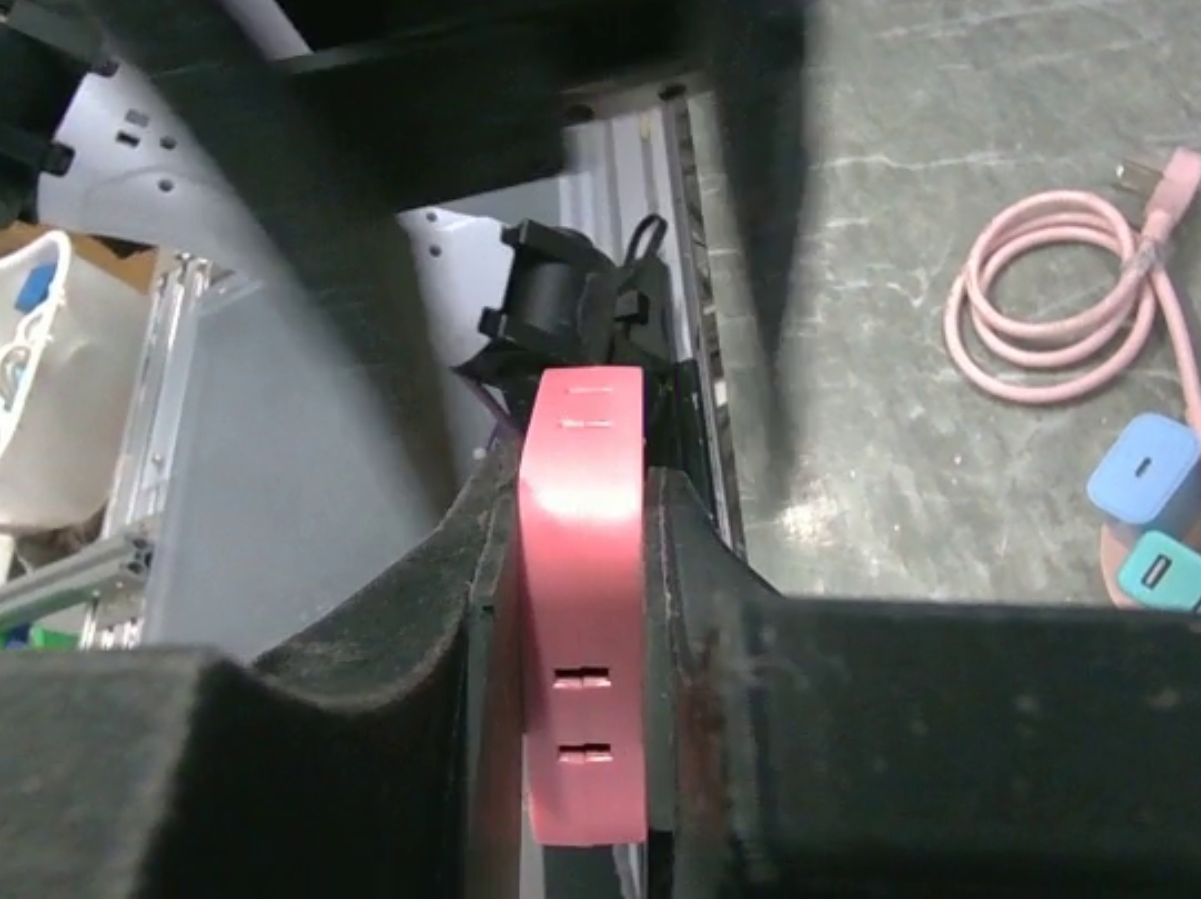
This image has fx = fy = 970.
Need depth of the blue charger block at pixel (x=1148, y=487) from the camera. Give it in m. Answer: 0.354 m
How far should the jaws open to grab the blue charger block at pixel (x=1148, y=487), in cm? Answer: 4.1 cm
